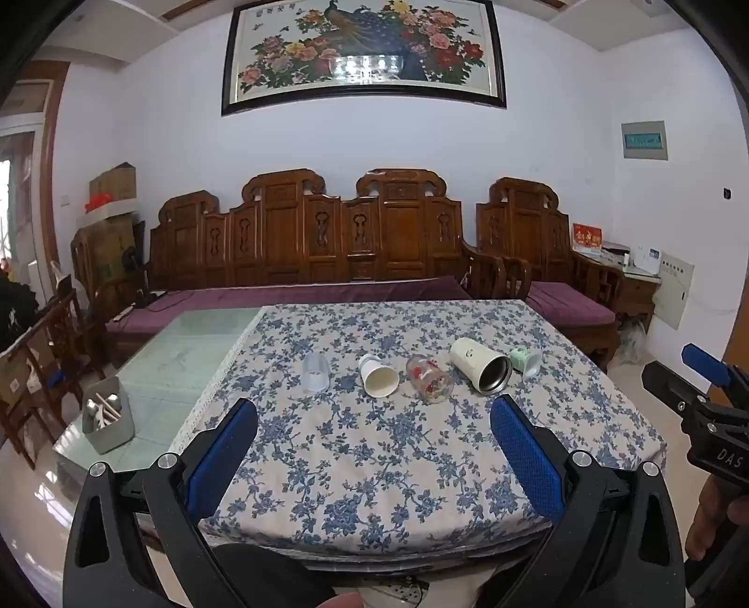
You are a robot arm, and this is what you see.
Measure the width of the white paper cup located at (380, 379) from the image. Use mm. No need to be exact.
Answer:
89 mm
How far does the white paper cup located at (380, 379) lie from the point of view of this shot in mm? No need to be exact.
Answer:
561 mm
